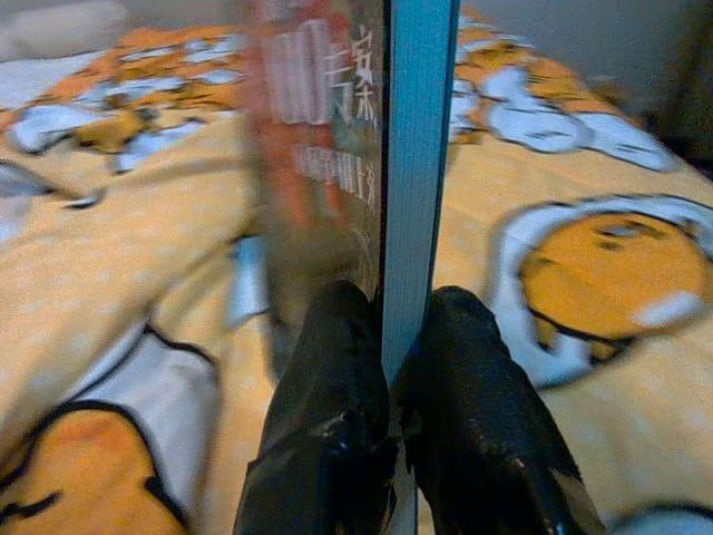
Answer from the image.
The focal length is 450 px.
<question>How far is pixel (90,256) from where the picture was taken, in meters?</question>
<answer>0.315 m.</answer>
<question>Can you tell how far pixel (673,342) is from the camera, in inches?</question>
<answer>The camera is 10.6 in from pixel (673,342).</answer>
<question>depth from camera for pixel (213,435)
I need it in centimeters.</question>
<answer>24.8 cm from the camera.</answer>
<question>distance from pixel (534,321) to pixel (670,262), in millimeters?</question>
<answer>About 117 mm, straight-line.</answer>
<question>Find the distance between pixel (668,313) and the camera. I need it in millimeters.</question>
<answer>Its depth is about 283 mm.</answer>
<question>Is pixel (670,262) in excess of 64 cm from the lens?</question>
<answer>No.</answer>
